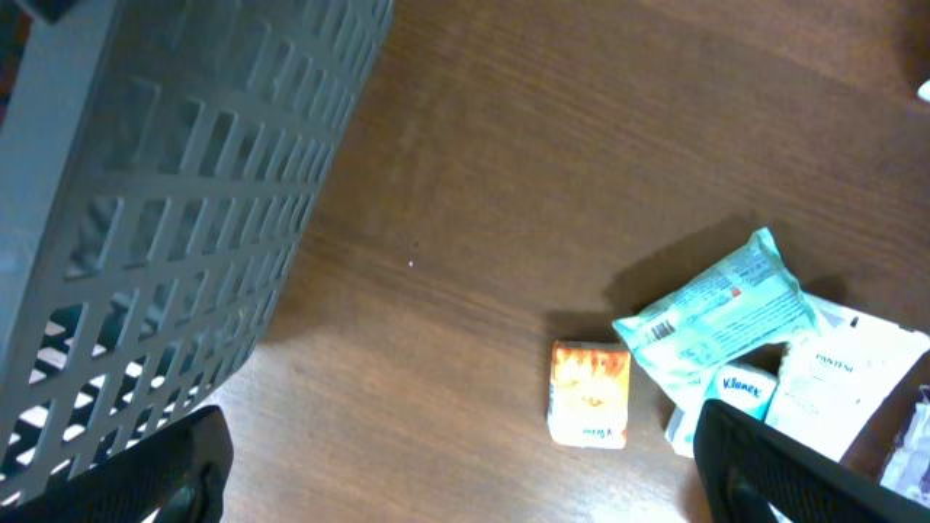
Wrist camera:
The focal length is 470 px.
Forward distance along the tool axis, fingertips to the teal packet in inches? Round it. Roughly 8 inches ahead of the tips.
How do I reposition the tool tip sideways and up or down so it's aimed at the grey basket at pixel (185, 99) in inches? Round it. Translate 4 inches left and 2 inches up.
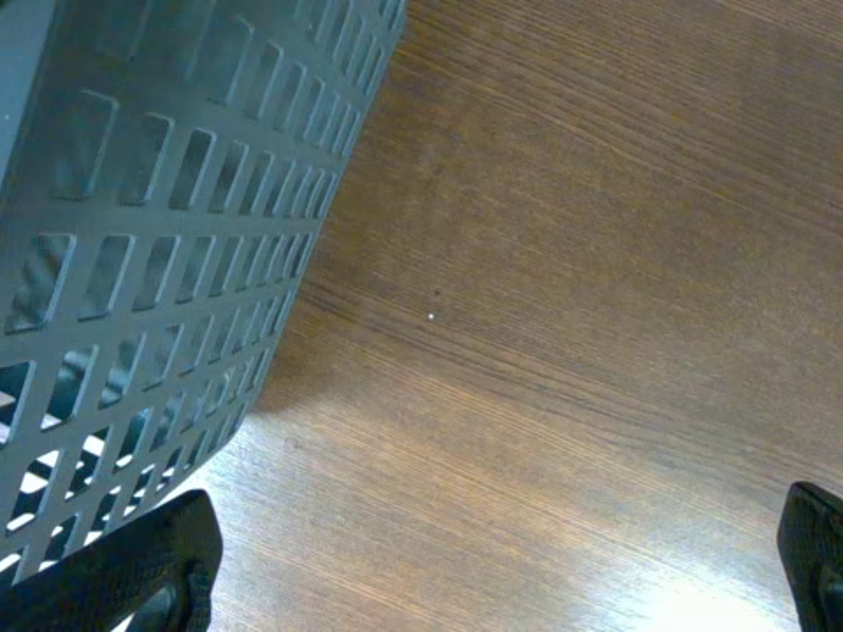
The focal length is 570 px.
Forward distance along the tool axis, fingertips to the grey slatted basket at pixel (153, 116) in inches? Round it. Roughly 4 inches ahead of the tips.
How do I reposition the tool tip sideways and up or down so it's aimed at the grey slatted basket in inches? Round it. Translate 4 inches left and 2 inches up.
